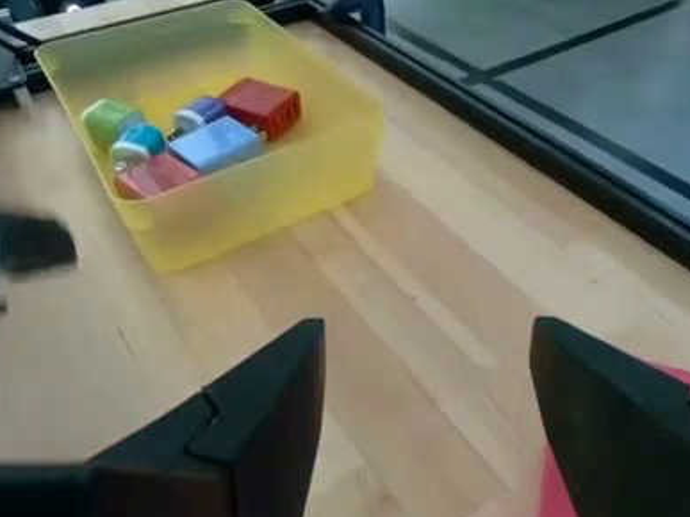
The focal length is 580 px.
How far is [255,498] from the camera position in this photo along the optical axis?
68 mm

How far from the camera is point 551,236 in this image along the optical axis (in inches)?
15.22

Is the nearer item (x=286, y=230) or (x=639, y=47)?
(x=286, y=230)

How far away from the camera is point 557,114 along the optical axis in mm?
2058

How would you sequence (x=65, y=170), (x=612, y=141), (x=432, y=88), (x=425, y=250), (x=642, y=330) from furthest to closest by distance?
(x=612, y=141) > (x=432, y=88) > (x=65, y=170) > (x=425, y=250) > (x=642, y=330)

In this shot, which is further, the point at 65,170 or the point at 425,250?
the point at 65,170

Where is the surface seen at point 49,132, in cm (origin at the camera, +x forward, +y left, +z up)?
(51.0, 25.3, 10.8)

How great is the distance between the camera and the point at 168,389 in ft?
1.044

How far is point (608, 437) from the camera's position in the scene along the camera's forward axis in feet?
0.252

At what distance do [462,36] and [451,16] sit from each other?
0.228 meters

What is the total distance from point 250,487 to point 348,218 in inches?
13.76

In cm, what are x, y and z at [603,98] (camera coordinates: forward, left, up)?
(212.4, -98.2, 60.6)

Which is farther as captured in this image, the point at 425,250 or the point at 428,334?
the point at 425,250

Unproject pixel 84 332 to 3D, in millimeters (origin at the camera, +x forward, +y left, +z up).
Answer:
(350, 152, -43)

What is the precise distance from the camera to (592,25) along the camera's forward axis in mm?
2585

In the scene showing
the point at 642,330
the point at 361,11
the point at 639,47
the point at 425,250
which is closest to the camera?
the point at 642,330

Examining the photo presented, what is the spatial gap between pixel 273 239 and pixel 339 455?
0.538ft

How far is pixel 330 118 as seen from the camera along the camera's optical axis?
47.5cm

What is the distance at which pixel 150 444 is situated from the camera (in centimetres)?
6.3

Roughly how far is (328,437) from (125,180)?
23.0cm

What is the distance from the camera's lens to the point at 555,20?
8.633 ft

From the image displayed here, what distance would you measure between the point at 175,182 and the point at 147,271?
0.210 feet

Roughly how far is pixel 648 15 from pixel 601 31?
329 mm
